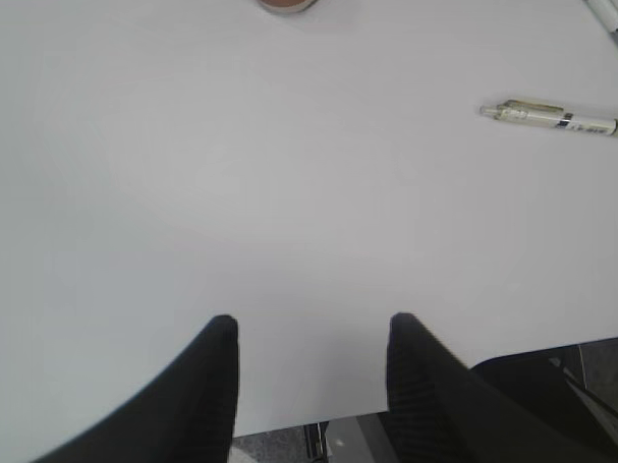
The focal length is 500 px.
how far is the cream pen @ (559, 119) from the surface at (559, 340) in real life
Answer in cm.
about 15.6 centimetres

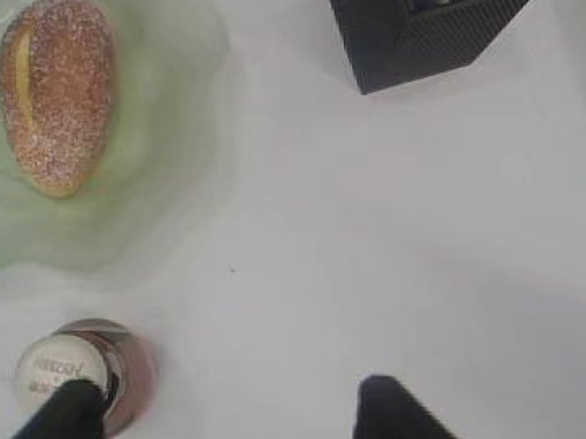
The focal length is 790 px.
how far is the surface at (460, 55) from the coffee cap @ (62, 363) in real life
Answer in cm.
about 30.5 centimetres

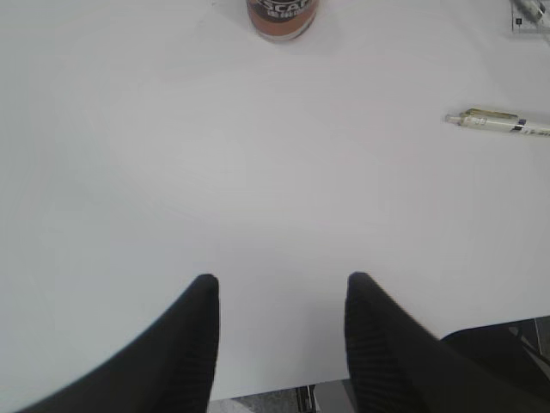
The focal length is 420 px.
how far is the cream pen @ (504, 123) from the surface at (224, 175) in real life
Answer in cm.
about 23.3 centimetres

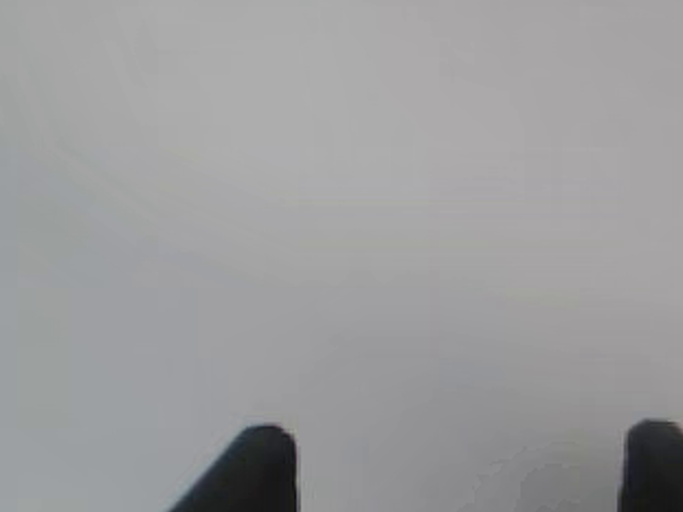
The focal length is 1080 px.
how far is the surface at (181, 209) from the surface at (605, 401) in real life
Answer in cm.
about 15.0 centimetres

